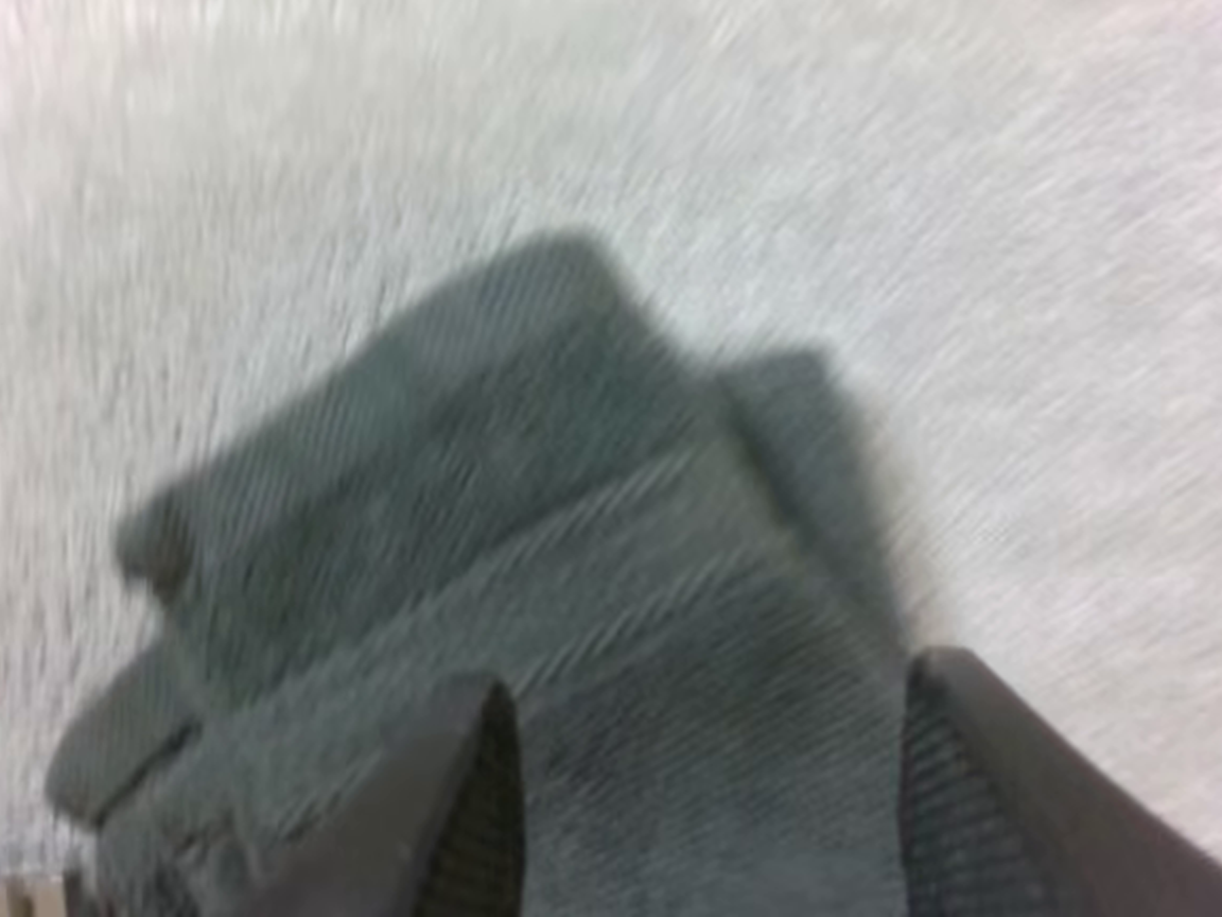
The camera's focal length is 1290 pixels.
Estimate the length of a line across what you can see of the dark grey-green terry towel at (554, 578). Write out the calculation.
Actual size ≈ 13.5 cm
Edge pixels: (128, 578), (851, 578)
Size in pixels = 851 - 128 = 723 px
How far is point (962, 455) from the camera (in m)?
0.26
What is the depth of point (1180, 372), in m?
0.26
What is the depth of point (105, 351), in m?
0.27
